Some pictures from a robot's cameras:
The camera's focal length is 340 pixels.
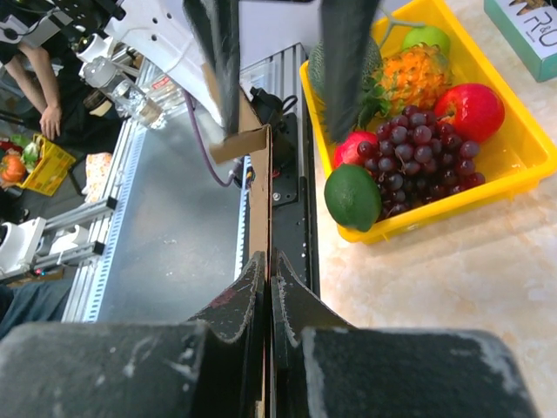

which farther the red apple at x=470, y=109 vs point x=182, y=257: Point x=182, y=257.
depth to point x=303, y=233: 53.4 cm.
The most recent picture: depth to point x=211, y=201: 67.1 cm.
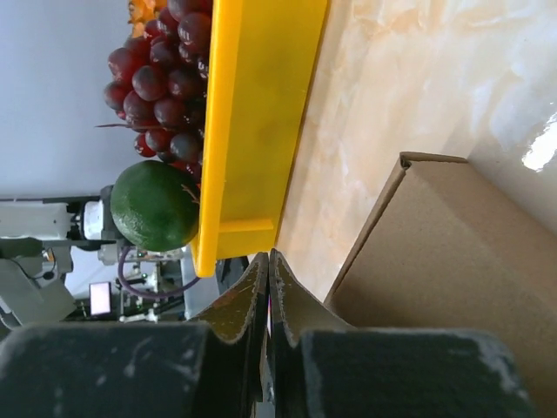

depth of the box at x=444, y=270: 8.3 cm.
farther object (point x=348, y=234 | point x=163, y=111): Point x=163, y=111.
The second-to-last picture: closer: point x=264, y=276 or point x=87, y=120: Point x=264, y=276.
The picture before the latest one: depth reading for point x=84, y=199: 269.5 cm.
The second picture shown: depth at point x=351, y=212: 16.9 cm.
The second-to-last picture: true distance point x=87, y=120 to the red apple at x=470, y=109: 166.5 cm.
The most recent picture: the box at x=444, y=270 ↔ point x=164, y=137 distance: 20.3 cm.
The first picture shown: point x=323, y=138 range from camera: 51.6 cm.
